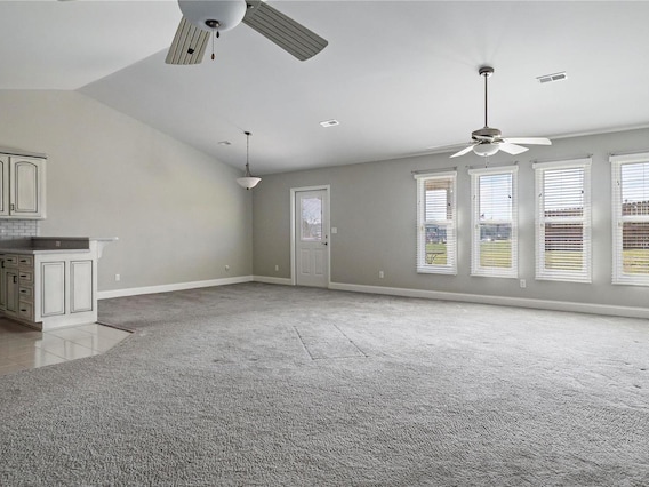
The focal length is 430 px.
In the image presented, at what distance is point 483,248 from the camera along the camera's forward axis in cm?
690

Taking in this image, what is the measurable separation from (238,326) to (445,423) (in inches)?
125

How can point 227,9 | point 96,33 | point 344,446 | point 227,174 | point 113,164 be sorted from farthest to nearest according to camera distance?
point 227,174, point 113,164, point 96,33, point 344,446, point 227,9

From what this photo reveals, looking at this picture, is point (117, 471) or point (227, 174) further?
point (227, 174)

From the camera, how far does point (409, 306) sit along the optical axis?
653 cm

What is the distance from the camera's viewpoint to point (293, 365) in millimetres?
3659

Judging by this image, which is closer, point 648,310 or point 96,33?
point 96,33

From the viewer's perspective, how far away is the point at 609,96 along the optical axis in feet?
16.5

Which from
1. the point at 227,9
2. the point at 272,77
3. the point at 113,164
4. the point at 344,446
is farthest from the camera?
the point at 113,164

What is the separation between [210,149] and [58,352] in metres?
5.44

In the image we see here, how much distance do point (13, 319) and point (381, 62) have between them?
18.1 ft

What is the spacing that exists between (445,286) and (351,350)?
3.63 m

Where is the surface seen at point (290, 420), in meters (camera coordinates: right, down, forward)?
(-0.20, 1.06, 2.57)

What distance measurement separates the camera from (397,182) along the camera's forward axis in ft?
25.5

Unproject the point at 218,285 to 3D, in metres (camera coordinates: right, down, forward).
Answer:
(-2.26, 0.89, 9.12)

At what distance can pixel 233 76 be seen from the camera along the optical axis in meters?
5.59

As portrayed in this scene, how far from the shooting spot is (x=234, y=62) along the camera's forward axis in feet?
17.2

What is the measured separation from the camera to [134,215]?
25.3ft

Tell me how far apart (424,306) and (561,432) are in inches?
161

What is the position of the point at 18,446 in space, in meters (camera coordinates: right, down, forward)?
(-1.61, 1.07, 2.23)

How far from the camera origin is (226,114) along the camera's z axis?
6835mm

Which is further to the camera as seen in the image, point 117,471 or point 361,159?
point 361,159

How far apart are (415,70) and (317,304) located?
3.68 m
